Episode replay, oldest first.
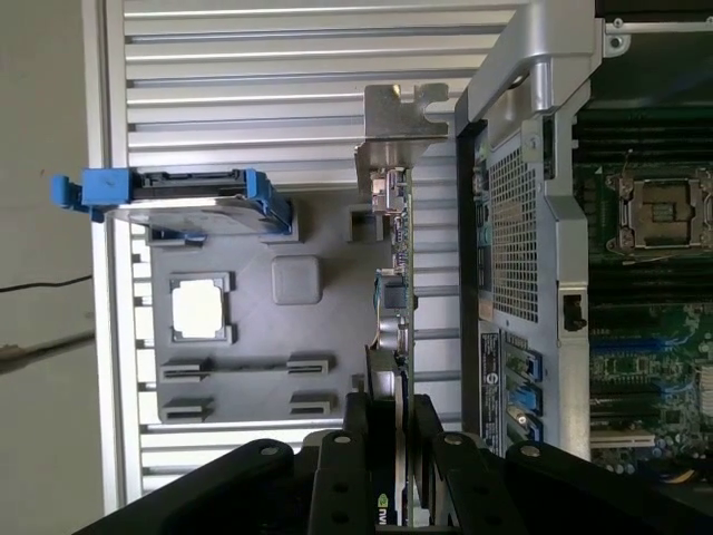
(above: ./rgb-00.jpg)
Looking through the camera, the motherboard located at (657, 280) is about 0.38 m away.
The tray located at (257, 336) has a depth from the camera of 0.40 m.
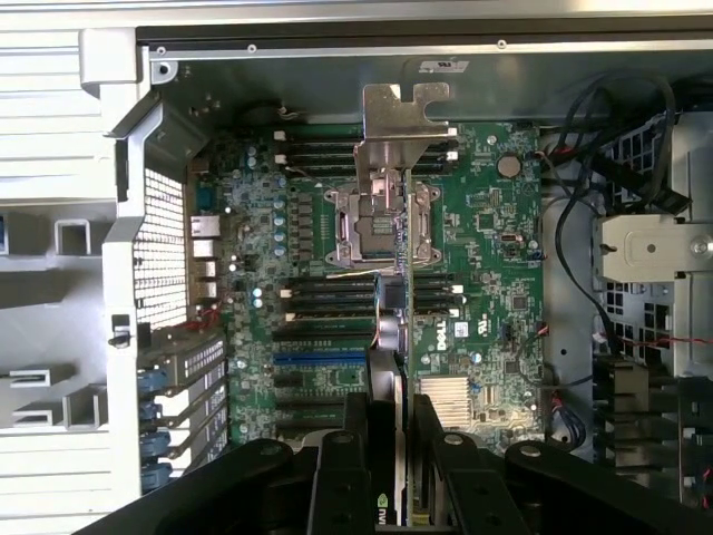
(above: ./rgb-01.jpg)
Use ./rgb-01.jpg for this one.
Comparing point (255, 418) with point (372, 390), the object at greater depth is point (255, 418).
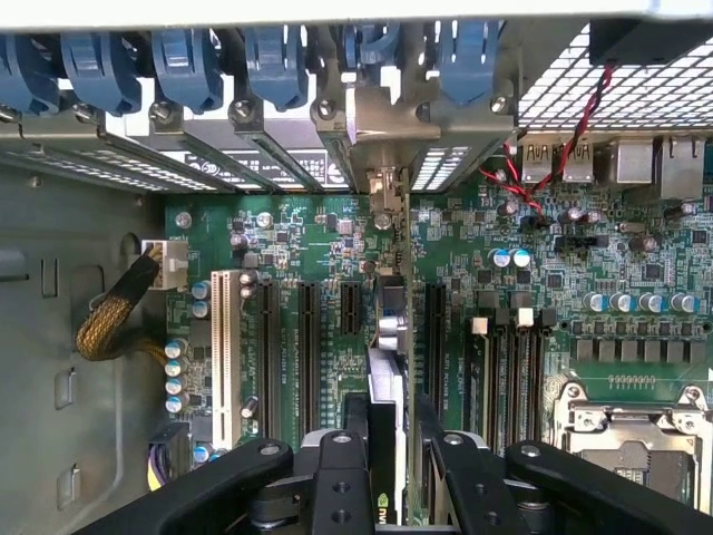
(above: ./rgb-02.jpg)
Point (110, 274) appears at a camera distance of 0.19 m.
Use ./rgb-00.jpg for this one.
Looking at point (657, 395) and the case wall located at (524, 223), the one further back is point (657, 395).
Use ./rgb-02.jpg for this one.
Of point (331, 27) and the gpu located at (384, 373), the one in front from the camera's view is point (331, 27).
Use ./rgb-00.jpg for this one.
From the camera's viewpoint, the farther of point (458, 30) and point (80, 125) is point (80, 125).
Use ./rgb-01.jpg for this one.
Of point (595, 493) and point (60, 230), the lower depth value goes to point (595, 493).
